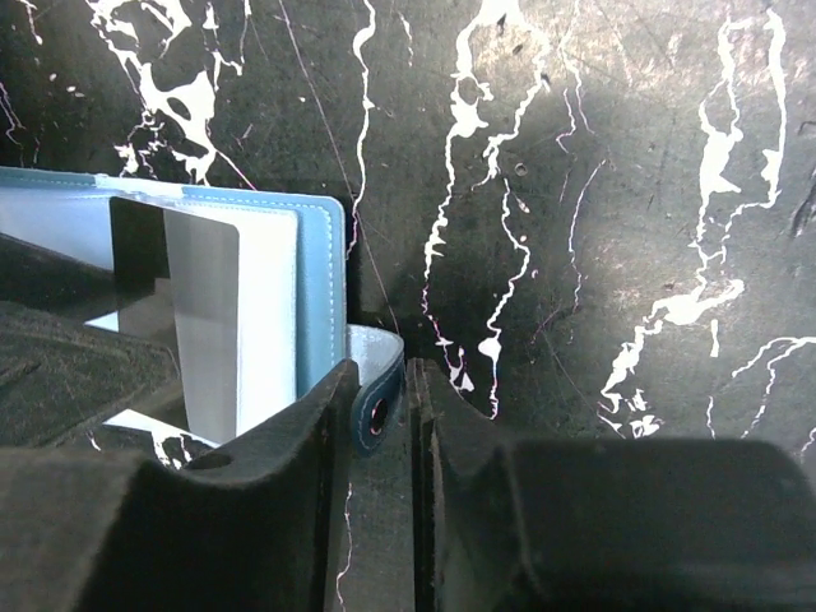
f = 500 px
Input: Should the end effector go left or right so it's aligned with the blue folding card holder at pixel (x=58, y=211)?
Output: left
Input: Estimate the distance between the camera and the blue folding card holder.
Output: 7.0 inches
